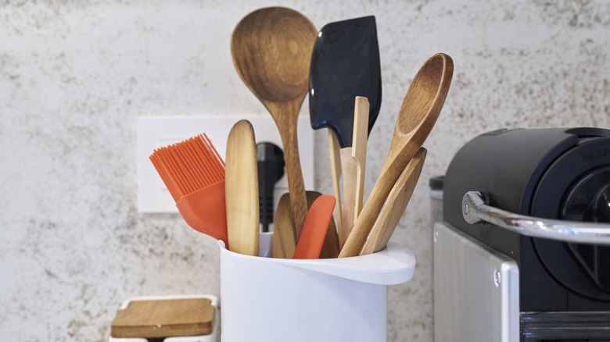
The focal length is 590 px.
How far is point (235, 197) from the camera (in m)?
0.41
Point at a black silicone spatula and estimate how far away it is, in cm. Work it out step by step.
Pixel: (340, 90)
Opposite edges: (340, 242), (348, 20)
Span in pixels = √((348 - 340)² + (242 - 20)²) = 222 px
Real span ≈ 17.5 cm
Depth = focal length · real span / span in pixels = 590 · 17.5 / 222 = 46.5 cm
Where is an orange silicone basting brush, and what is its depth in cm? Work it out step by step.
Pixel: (195, 183)
Opposite edges: (178, 143), (227, 247)
Span in pixels = √((227 - 178)² + (247 - 143)²) = 115 px
Real span ≈ 8.6 cm
Depth = focal length · real span / span in pixels = 590 · 8.6 / 115 = 44.1 cm
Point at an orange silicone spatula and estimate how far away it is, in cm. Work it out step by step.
Pixel: (315, 228)
Opposite edges: (303, 258), (328, 195)
Span in pixels = √((328 - 303)² + (258 - 195)²) = 68 px
Real span ≈ 5.0 cm
Depth = focal length · real span / span in pixels = 590 · 5.0 / 68 = 43.4 cm
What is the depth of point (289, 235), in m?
0.45
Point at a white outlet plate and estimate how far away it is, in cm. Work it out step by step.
Pixel: (217, 136)
Opposite edges: (138, 159), (313, 137)
Span in pixels = √((313 - 138)² + (159 - 137)²) = 176 px
Real span ≈ 17.0 cm
Depth = focal length · real span / span in pixels = 590 · 17.0 / 176 = 57.0 cm
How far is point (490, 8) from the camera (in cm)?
58.1
